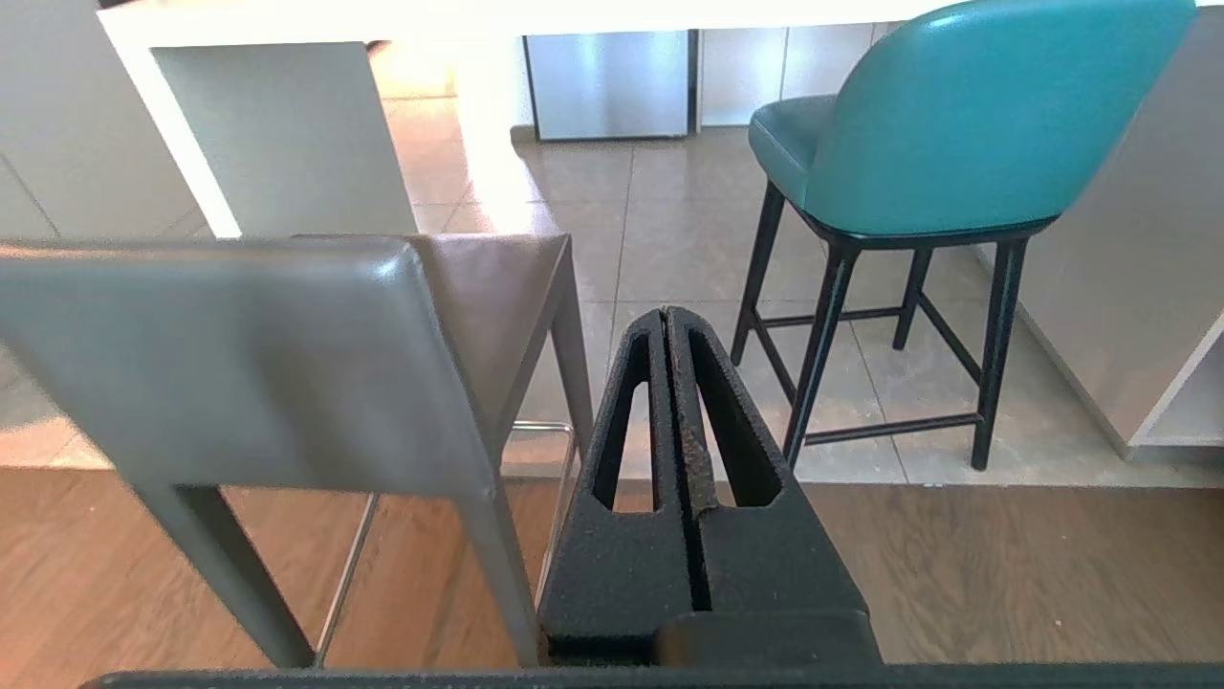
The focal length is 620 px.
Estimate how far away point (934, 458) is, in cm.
122.8
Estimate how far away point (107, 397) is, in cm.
51.1
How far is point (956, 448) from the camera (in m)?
1.25
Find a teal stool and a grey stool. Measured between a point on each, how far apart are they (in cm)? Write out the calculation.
Teal stool: at (956, 123), depth ≈ 70.8 cm
Grey stool: at (221, 355), depth ≈ 46.8 cm
Offset across the image ≈ 74.9 cm
Depth offset = 70.8 - 46.8 = 24.0 cm
Straight-line distance = sqrt(offset across the image^2 + depth offset^2) = sqrt(74.9^2 + 24.0^2) = 78.7 cm
